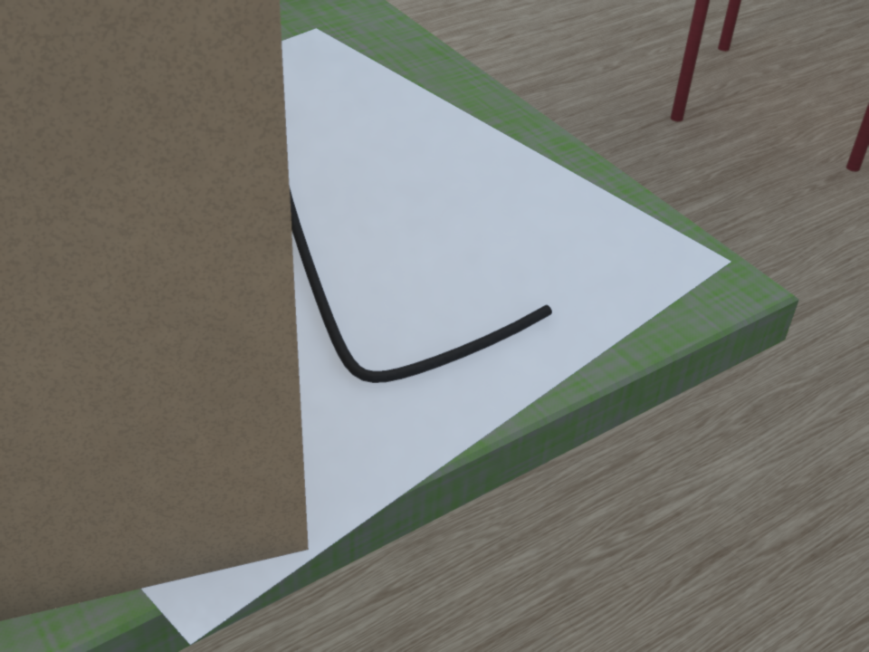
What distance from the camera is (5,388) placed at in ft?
0.976

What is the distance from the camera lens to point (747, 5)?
2803 mm

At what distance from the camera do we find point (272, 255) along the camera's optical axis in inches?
11.67

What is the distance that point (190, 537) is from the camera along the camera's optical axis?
0.362 metres

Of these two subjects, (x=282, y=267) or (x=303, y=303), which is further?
(x=303, y=303)

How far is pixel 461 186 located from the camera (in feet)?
1.849

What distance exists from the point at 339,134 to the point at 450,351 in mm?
188

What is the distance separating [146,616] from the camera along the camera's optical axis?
0.365 meters

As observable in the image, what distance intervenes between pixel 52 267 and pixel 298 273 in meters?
0.230

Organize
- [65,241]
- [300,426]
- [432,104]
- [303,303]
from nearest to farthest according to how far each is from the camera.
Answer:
[65,241]
[300,426]
[303,303]
[432,104]

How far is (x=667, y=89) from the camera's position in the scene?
2.453 meters

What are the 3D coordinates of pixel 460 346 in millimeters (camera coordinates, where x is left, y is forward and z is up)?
(-11, 464, -9)

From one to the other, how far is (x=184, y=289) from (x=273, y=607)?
1163 millimetres

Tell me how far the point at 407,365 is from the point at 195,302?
166mm

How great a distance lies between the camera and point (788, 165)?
2236mm

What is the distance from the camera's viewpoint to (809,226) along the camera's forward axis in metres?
2.074

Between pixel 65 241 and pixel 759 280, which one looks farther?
pixel 759 280

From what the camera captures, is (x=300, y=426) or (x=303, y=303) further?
(x=303, y=303)

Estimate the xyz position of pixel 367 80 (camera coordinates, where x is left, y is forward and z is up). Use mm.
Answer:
(40, 643, 146)

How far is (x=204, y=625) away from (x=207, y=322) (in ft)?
0.383

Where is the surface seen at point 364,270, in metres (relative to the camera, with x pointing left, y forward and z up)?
(0.033, 0.508, 0.026)

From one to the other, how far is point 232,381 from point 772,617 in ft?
4.109

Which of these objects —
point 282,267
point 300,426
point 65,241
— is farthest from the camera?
point 300,426
